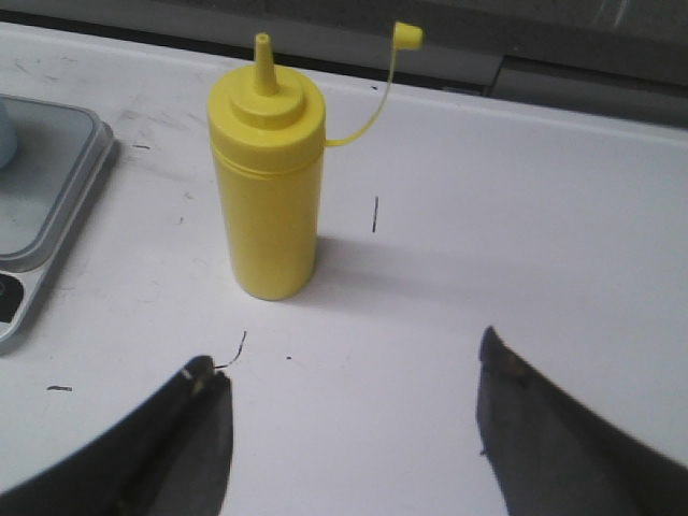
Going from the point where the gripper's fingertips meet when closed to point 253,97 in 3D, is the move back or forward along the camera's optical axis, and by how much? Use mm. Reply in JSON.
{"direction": "forward", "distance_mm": 143}

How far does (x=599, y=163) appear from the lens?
1.630 ft

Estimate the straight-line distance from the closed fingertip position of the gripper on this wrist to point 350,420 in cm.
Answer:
24.5

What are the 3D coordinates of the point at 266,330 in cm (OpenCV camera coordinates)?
(-5.3, 6.1, 37.7)

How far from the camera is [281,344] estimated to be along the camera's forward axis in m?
0.372

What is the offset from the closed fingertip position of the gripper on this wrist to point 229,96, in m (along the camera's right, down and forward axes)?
(-0.058, -0.106, 0.146)

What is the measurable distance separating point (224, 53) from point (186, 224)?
0.212 m

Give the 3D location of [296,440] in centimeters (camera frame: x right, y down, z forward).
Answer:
(-2.8, 12.4, 33.8)

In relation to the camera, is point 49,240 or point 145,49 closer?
point 49,240

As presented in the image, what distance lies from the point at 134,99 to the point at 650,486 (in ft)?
1.655

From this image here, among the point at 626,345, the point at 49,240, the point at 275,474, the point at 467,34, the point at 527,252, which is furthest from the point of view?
the point at 467,34

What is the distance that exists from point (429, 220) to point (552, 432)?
1.218 ft

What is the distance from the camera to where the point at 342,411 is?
0.351 m

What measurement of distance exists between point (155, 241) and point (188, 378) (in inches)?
13.01

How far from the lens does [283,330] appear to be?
37.8cm

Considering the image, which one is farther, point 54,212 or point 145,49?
point 145,49

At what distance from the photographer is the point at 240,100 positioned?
0.844 ft

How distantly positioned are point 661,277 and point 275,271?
0.313 metres

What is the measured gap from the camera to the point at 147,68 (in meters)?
0.509

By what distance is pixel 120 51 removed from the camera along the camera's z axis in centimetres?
51.7

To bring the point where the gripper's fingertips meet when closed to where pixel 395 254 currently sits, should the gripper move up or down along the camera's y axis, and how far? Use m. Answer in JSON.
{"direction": "up", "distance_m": 0.025}

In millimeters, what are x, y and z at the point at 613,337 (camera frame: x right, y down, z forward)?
(204, 68, 399)

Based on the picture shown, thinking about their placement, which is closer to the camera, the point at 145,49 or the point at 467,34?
the point at 467,34

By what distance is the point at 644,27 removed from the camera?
1.504 feet

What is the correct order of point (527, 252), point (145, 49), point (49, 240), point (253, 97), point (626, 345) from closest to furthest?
point (253, 97) < point (49, 240) < point (626, 345) < point (527, 252) < point (145, 49)

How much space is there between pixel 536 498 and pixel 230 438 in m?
0.063

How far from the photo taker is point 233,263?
14.79 inches
